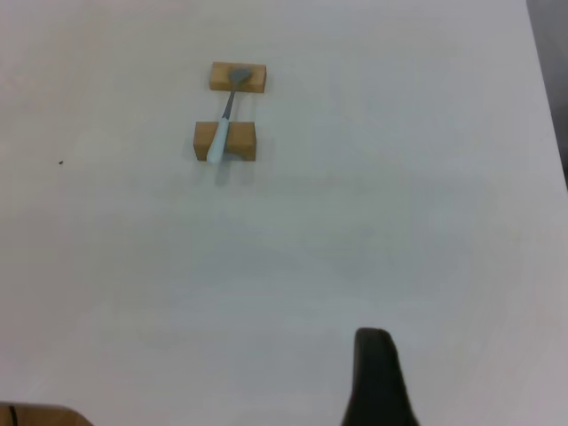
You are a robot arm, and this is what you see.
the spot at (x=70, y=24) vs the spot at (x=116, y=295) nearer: The spot at (x=116, y=295)
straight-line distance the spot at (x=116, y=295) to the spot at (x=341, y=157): 25.8 cm
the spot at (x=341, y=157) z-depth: 55.7 cm
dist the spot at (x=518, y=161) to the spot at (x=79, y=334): 45.3 cm
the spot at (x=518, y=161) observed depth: 55.5 cm
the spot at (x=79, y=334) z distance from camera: 46.9 cm
